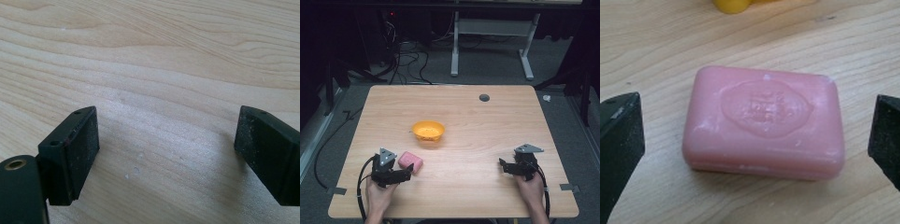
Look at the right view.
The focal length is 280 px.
- How long is the pink soap at x=764, y=123? Measure in cm. No need to be exact. Write numbers in words.
- seven centimetres
- the pink soap at x=764, y=123 how wide
Measure in cm. No need to be exact. Write numbers in words.
- five centimetres
- Need depth of the pink soap at x=764, y=123 from the camera. Measure in cm. No need to be exact. Write numbers in words.
- thirteen centimetres
